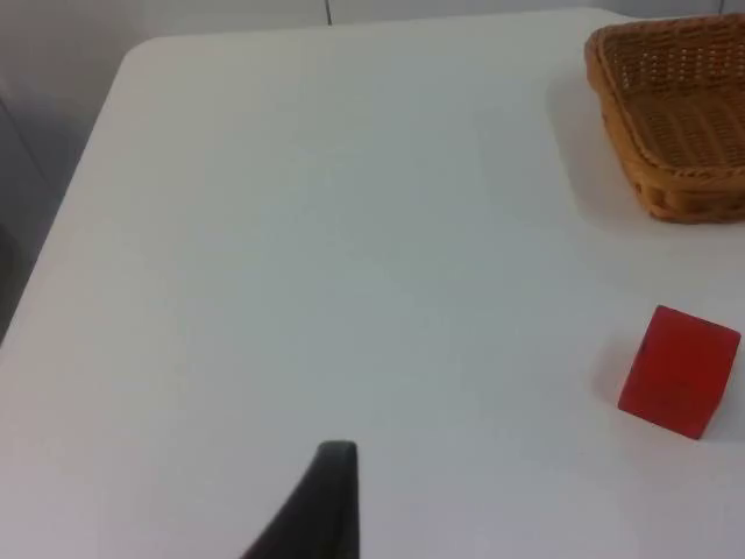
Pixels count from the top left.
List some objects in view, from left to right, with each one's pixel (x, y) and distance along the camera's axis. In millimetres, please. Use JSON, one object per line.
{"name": "brown wicker basket", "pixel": [671, 93], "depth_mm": 606}
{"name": "red block", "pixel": [676, 381], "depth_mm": 395}

